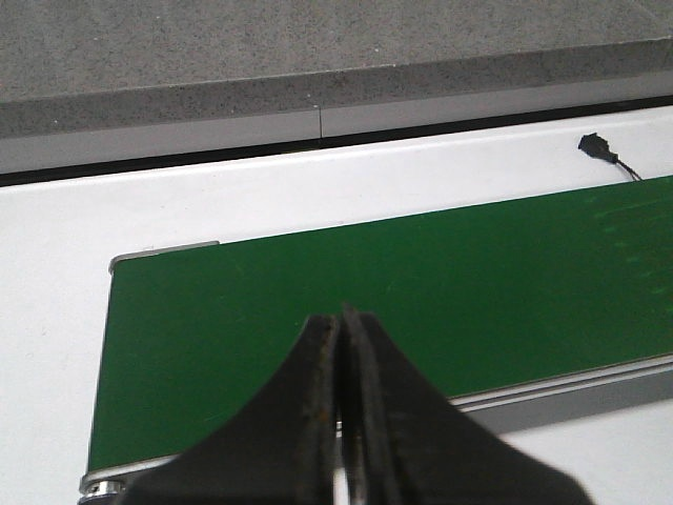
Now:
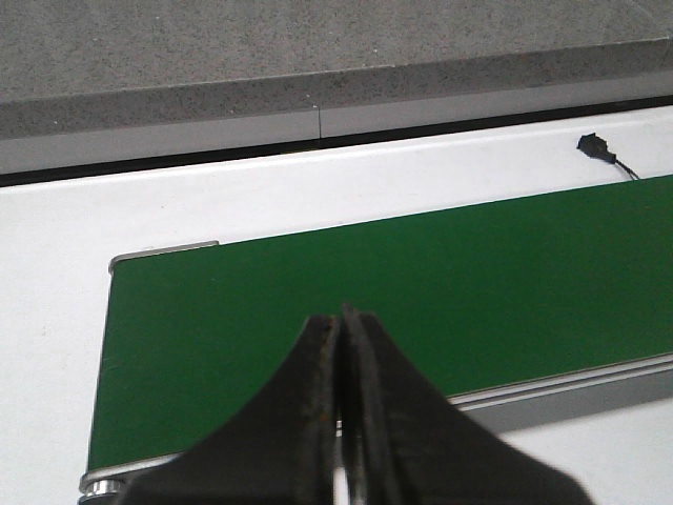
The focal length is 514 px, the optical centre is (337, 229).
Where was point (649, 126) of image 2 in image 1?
[650, 126]
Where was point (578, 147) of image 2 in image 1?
[580, 147]
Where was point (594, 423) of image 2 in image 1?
[596, 424]
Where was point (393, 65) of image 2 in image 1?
[394, 65]
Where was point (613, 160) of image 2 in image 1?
[614, 160]
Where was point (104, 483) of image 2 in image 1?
[104, 484]
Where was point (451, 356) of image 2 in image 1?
[452, 356]
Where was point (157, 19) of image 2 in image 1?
[157, 18]
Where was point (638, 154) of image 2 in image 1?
[640, 154]
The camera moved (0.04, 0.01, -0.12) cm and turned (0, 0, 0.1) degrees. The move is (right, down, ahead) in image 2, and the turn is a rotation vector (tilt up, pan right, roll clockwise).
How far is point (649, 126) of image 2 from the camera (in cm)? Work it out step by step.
Same point in image 1: (650, 126)
Lens distortion: small
Corrected for the turn = (650, 126) rotated by (0, 0, -0.1) degrees = (650, 125)
Disparity in x = 650 - 649 = 1 px, too small to triangulate
Estimated depth ≈ 59.5 cm
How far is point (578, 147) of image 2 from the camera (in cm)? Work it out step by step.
Same point in image 1: (580, 147)
Lens distortion: small
Corrected for the turn = (580, 147) rotated by (0, 0, -0.1) degrees = (580, 147)
Disparity in x = 580 - 578 = 2 px, too small to triangulate
Estimated depth ≈ 56.8 cm
